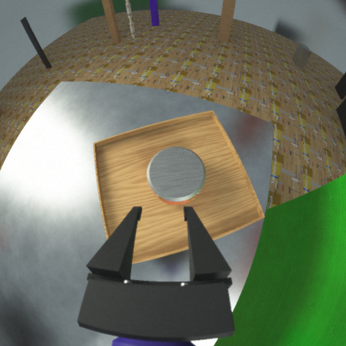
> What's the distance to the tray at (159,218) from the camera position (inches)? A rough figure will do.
about 9 inches
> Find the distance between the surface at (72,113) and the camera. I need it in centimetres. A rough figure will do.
about 33 centimetres
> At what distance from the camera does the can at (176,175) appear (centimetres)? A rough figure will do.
about 22 centimetres
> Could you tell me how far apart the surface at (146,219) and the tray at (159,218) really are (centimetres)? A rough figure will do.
about 2 centimetres
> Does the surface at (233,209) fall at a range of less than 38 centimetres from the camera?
yes
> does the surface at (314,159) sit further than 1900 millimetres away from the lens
no
